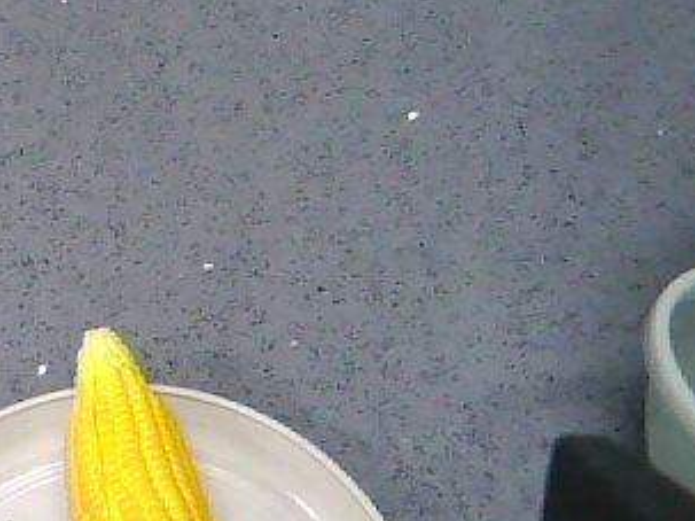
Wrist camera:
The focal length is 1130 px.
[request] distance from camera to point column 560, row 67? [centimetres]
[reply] 58.3 centimetres.
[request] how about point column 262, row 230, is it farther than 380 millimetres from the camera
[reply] Yes.
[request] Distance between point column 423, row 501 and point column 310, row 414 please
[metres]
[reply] 0.052 metres.
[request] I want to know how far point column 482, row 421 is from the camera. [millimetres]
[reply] 448 millimetres.
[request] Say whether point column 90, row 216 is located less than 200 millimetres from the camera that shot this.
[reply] No.
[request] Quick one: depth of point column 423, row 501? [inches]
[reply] 16.6 inches.
